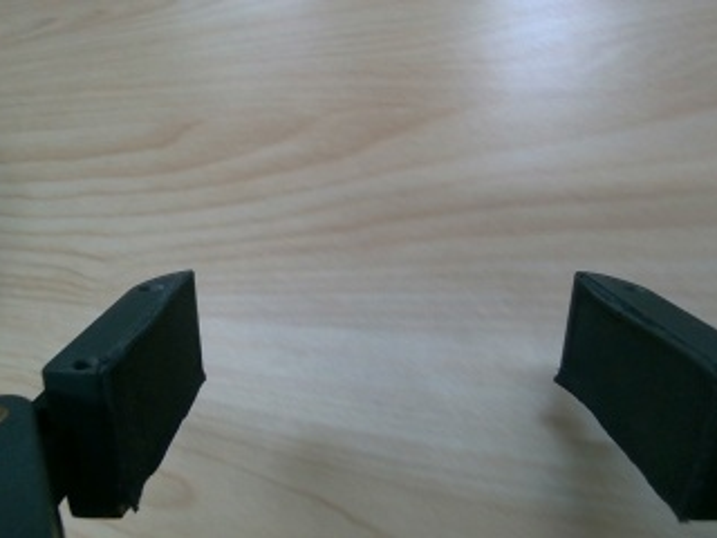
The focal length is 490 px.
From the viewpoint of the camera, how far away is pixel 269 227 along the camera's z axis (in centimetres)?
15.8

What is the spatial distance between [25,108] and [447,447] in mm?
250

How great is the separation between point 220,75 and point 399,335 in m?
0.147

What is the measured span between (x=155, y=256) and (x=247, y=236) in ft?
0.110

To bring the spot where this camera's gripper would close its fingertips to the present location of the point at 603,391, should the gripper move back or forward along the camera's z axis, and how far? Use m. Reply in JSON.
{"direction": "back", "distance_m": 0.029}

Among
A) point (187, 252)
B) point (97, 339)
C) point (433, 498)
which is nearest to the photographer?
point (97, 339)

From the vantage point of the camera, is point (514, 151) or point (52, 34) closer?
point (514, 151)

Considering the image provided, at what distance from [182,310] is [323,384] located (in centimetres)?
5.1

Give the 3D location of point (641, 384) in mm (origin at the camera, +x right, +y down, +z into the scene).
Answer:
(43, 17, 74)

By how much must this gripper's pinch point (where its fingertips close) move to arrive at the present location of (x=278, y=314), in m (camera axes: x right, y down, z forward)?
(-0.028, 0.007, 0.028)

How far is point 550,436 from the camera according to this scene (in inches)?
4.32

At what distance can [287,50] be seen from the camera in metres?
0.207

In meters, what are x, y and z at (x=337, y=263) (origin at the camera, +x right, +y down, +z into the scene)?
(-0.006, -0.002, 0.145)

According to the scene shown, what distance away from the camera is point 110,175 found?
0.190 meters

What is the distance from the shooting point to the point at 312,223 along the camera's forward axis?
0.510 ft

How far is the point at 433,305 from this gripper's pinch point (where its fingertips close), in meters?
0.025

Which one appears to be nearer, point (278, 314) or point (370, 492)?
point (370, 492)

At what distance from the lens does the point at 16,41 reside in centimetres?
27.4

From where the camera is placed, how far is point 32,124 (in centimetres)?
22.4

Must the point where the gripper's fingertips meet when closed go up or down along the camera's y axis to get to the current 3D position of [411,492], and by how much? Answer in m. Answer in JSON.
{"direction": "down", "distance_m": 0.044}

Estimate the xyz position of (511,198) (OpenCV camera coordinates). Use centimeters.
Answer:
(4.5, -2.1, 14.4)

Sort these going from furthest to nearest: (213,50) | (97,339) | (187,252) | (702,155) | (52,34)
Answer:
(52,34)
(213,50)
(187,252)
(702,155)
(97,339)

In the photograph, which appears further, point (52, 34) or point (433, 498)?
point (52, 34)

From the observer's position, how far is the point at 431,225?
145 millimetres

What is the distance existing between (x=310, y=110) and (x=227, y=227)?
0.056 m

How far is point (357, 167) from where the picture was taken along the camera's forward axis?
0.536 ft
